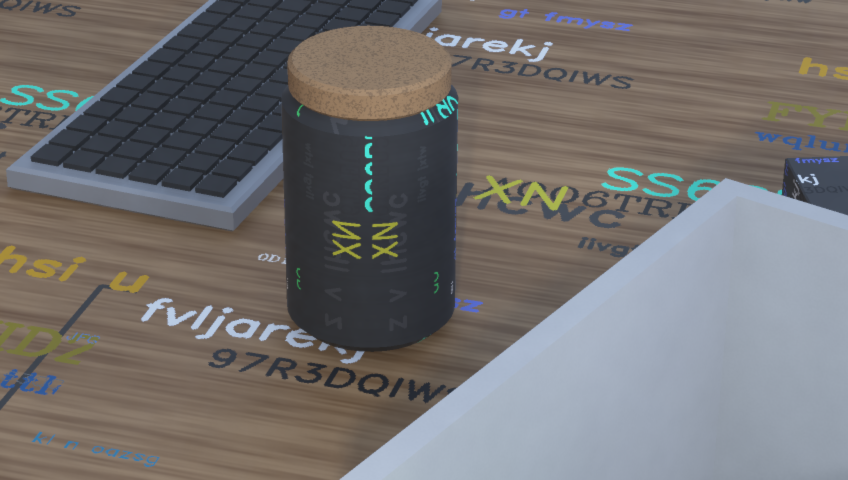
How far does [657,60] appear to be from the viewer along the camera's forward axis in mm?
1297

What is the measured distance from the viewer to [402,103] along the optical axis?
37.42 inches

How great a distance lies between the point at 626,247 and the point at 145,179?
248mm

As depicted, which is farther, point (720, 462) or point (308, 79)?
point (308, 79)

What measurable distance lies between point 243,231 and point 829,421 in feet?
1.307

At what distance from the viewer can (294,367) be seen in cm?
99.9

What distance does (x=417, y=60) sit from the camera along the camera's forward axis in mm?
973

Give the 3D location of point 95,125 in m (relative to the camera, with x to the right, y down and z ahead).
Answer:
(-0.176, -0.061, 1.178)

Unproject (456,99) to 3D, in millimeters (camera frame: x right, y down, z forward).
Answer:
(15, -63, 983)

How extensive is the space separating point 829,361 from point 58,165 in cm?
49.4

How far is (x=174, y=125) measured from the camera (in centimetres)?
117.8

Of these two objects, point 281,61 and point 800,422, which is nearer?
point 800,422

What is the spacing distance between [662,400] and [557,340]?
9.7 cm

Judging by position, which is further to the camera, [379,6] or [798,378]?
[379,6]

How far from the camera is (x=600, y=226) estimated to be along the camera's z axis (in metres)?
1.118

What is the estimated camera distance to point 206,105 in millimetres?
1200

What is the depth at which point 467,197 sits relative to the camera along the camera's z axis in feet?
3.756
